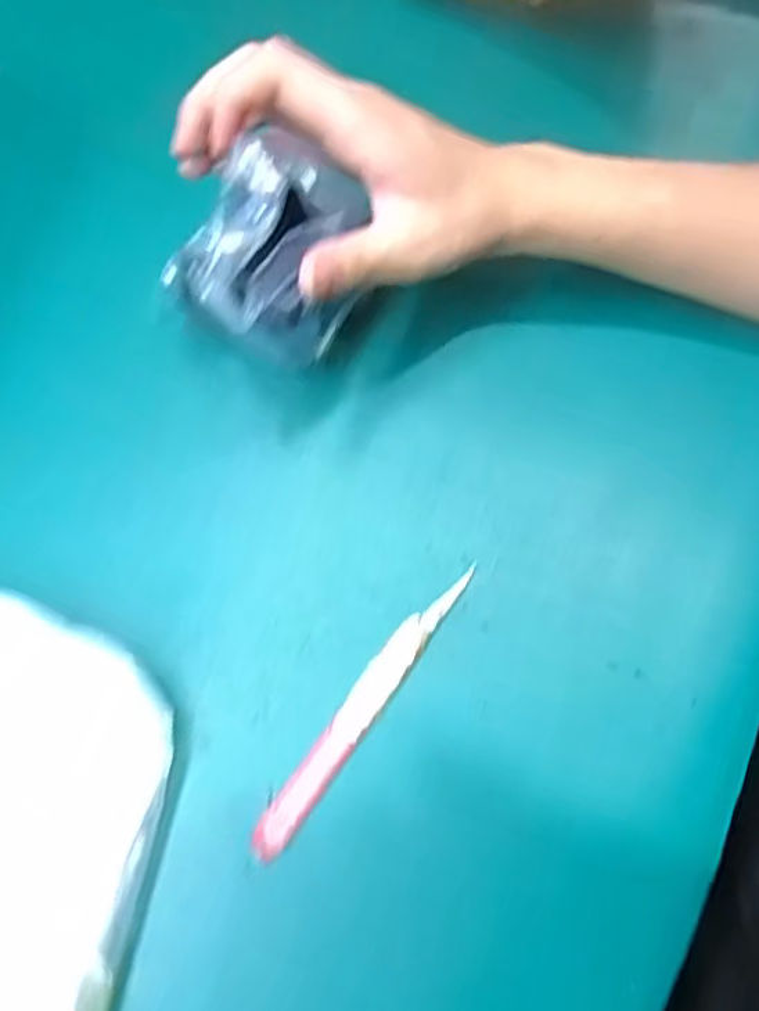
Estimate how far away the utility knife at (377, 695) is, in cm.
35.3
